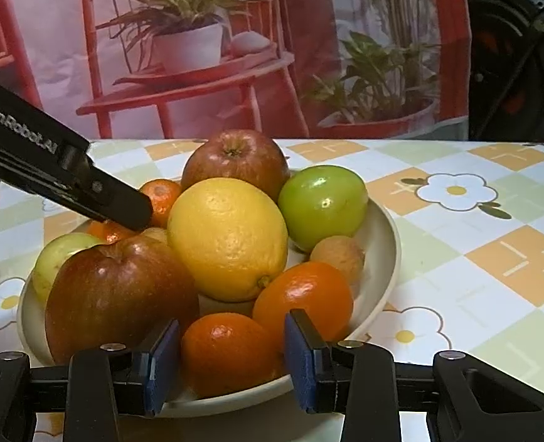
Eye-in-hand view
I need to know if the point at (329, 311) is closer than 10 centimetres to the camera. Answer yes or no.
No

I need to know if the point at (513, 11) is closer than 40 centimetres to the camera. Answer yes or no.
No

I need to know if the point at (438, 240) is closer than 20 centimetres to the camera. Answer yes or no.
No

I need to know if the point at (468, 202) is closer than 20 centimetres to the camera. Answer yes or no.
No

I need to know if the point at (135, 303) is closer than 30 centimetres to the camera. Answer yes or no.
Yes

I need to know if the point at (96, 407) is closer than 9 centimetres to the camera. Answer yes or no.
Yes

